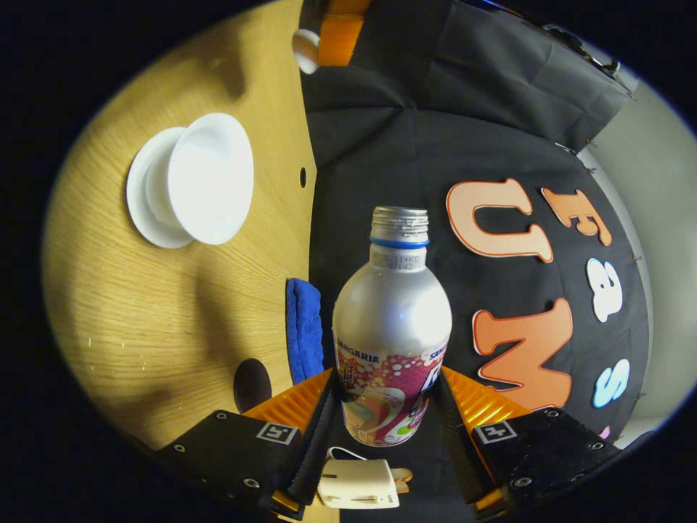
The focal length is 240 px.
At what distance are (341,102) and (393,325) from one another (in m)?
0.708

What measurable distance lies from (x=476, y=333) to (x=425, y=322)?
445 millimetres

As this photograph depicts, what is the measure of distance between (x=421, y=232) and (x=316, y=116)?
26.02 inches

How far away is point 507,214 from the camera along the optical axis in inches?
21.14

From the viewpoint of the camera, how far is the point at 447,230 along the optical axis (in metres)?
0.537

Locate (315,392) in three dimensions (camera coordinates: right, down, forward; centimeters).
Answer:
(-2.0, 7.8, 10.5)

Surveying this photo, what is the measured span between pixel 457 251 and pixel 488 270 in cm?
9.4

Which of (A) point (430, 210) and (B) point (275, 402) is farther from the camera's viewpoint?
(A) point (430, 210)

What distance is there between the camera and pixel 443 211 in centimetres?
55.6

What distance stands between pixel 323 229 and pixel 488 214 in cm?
44.6

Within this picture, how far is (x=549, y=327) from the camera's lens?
1.281 feet

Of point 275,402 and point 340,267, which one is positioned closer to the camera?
point 275,402

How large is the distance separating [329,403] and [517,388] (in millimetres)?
522

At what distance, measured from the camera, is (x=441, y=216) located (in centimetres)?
55.2

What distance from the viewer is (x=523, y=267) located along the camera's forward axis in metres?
0.468

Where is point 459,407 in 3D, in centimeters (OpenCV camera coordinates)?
(4.8, 7.7, 7.7)

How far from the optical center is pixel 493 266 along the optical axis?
1.585 ft

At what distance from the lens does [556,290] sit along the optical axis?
1.403ft

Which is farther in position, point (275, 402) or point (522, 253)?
point (522, 253)

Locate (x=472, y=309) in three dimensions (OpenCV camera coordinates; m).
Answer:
(0.272, 0.122, 0.453)

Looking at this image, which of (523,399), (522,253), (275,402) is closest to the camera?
(275,402)

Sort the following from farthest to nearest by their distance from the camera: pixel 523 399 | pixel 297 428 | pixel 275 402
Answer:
pixel 523 399, pixel 275 402, pixel 297 428

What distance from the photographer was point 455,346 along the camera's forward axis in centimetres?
43.1
